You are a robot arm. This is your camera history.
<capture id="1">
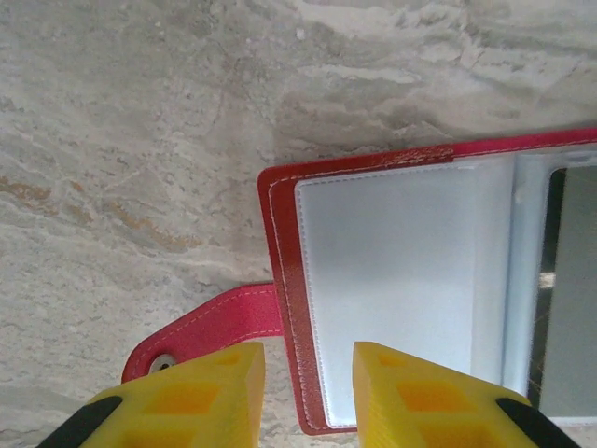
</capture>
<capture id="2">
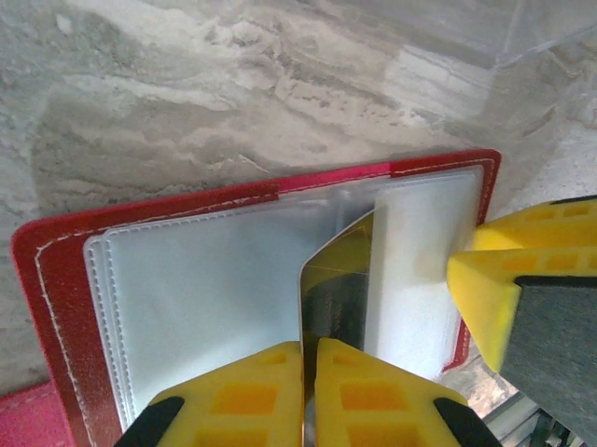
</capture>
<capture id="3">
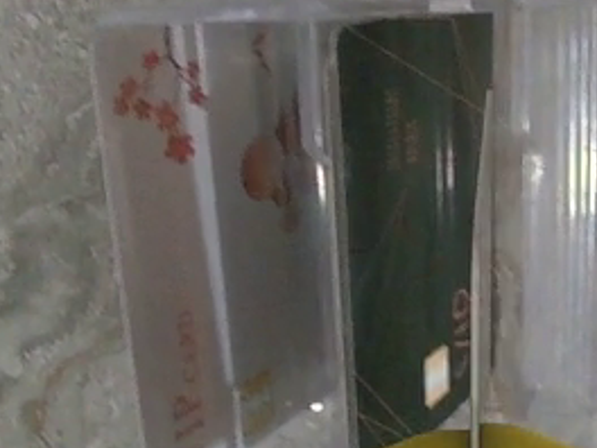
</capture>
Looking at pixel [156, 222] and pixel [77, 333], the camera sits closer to pixel [156, 222].
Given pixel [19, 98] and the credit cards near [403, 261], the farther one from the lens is pixel [19, 98].
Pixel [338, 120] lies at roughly 14.5 centimetres from the camera.
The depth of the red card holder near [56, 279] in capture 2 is 7.9 centimetres.
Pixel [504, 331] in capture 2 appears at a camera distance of 11.2 centimetres.
